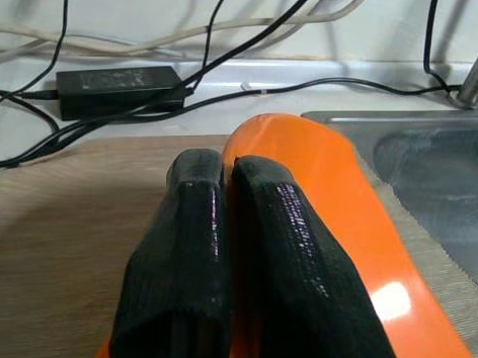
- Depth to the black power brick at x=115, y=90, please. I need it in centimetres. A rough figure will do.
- About 42 cm
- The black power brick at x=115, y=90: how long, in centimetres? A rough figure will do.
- About 13 cm
